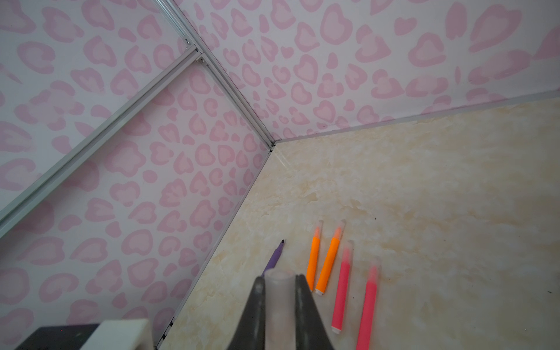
deeper object, the surface at 452,36 vs the surface at 199,153:
the surface at 199,153
the surface at 262,288 or the surface at 301,19 farther away:
the surface at 301,19
depth at the surface at 80,210:
45.6 cm
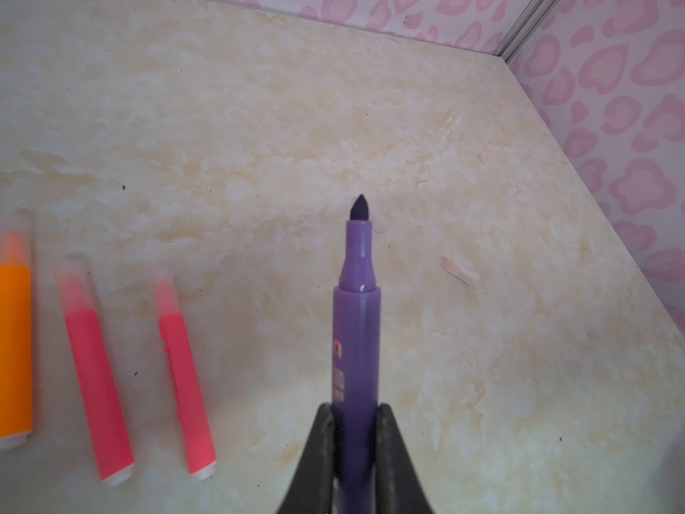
deeper object, the surface at 362,461 vs the surface at 39,442:
the surface at 39,442
the surface at 241,412 or the surface at 202,31 farther away:
the surface at 202,31
depth at the surface at 609,60:
49.5 cm
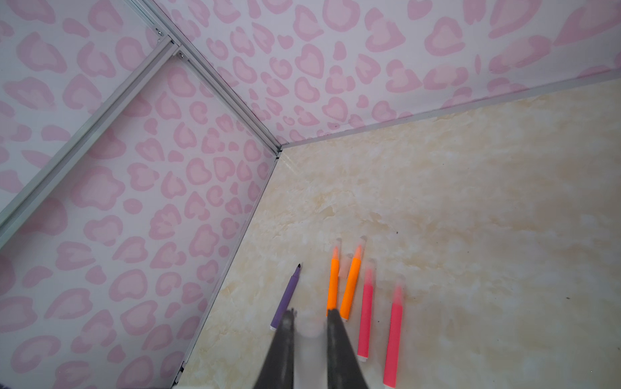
deeper object, the surface at 382,369 vs the surface at 135,322:
the surface at 135,322
the surface at 262,83 or the surface at 73,288 farther away:
the surface at 262,83
depth at the surface at 366,378:
31.4 cm
